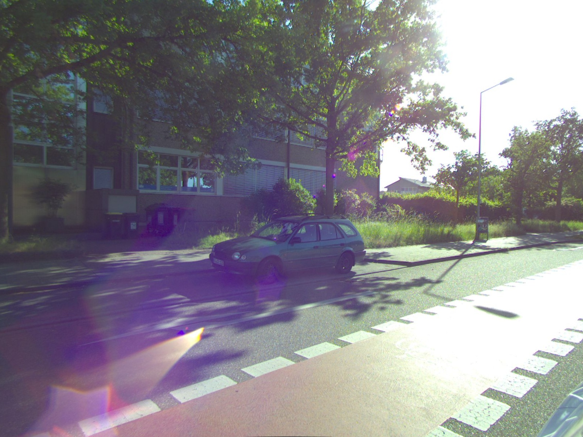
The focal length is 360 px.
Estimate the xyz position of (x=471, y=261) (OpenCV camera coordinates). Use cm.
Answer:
(579, 133, 1164)

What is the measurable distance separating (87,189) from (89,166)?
1470 mm

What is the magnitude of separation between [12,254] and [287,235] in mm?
6491

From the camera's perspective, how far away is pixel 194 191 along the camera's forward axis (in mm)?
21072

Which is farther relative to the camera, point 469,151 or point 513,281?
point 469,151

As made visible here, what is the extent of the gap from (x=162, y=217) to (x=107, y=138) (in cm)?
543

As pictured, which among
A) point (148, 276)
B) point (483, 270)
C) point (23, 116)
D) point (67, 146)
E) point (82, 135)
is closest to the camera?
point (148, 276)

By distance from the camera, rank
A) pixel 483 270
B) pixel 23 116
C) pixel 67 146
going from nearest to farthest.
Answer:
pixel 483 270 → pixel 23 116 → pixel 67 146

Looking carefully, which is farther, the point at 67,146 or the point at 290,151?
the point at 290,151

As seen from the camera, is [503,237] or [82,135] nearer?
[82,135]

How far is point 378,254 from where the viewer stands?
12.2 metres

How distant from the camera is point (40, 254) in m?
8.84

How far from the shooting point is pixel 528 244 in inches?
702

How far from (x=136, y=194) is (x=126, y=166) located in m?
1.45

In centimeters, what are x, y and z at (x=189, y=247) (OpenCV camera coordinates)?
(-344, 95, 1218)

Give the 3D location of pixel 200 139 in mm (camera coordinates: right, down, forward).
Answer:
(-2737, -2284, 10867)

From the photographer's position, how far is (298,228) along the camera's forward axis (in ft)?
27.8

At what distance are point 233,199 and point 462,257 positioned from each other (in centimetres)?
1388

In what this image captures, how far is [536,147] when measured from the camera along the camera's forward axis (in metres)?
30.4

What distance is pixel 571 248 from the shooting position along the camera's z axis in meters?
16.5

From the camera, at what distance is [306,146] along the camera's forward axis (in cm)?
2647

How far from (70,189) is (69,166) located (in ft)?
9.48

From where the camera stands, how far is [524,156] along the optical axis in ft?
105
